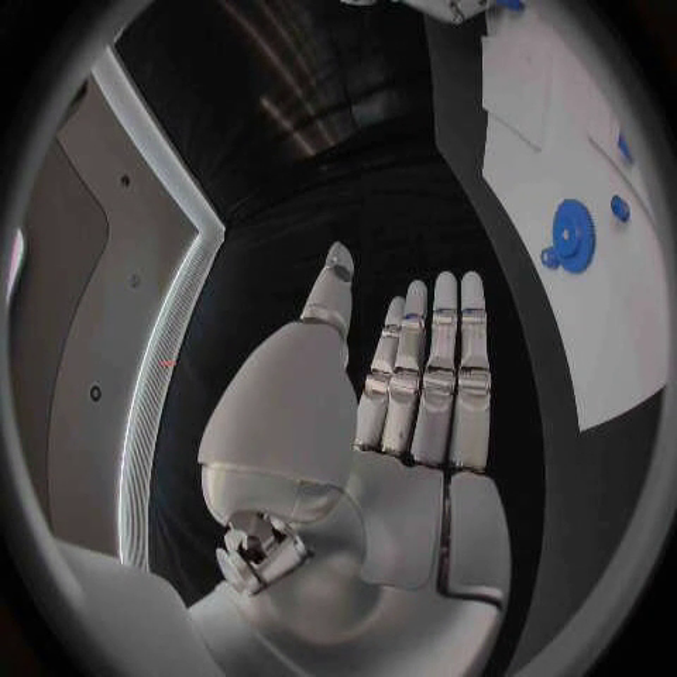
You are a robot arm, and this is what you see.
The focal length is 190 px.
<question>How far off is point (193, 287) from whoever took this picture?</question>
<answer>1388 mm</answer>
<question>Report the depth value at point (356, 181).</question>
<answer>1148 mm</answer>
<question>Range to point (477, 223)?</question>
<answer>708 mm</answer>
<question>Along the viewing direction, how far away is point (179, 334)?</question>
<answer>1257 mm</answer>
<question>From the camera, how far is point (250, 179)?</question>
<answer>1265 mm</answer>
<question>I want to know how far point (246, 294) is from the camera.</question>
<answer>1126 mm</answer>
<question>Point (232, 167) from point (193, 287), distance?</question>
<answer>890 mm</answer>
<question>Find the depth of point (232, 167).</question>
<answer>1151 mm</answer>
